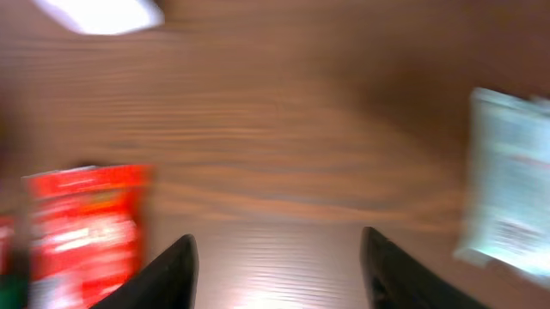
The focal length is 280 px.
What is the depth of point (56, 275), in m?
0.266
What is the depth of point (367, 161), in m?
0.244
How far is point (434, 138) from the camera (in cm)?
23.2
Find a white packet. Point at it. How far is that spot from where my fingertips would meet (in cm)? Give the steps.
Where the fingertips would meet: at (271, 255), depth ≈ 9.5 cm
White packet: at (508, 193), depth ≈ 21.5 cm
Ahead = object depth - fingertip depth = 21.5 - 9.5 = 12.0 cm
Right of the fingertips ≈ 18.4 cm
Down from the fingertips ≈ -0.3 cm
Total distance = sqrt(ahead^2 + right^2 + down^2) = sqrt(12.0^2 + 18.4^2 + (-0.3)^2) = 22.0 cm
